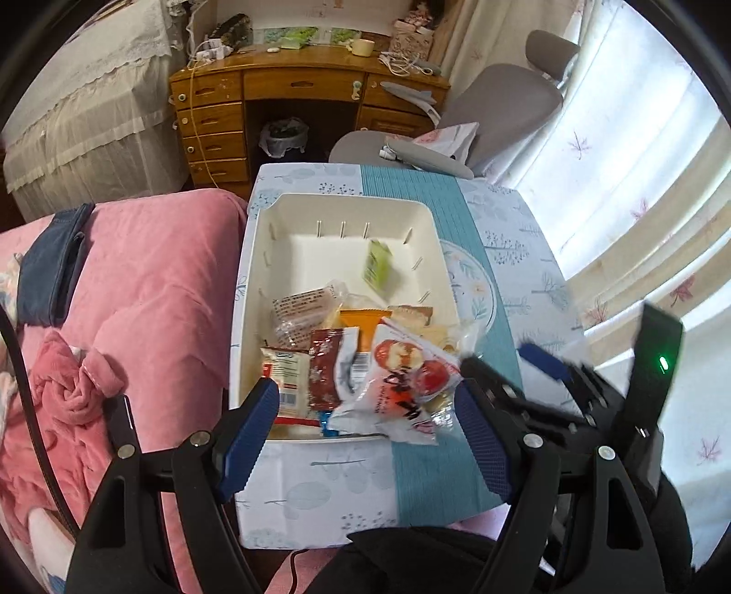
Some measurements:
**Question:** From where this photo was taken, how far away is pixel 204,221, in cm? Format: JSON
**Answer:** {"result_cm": 56.8}

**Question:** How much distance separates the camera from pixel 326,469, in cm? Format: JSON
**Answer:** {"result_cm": 30.2}

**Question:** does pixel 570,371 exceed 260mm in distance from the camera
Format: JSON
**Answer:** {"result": false}

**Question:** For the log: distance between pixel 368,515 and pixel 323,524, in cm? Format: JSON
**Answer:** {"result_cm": 5.7}

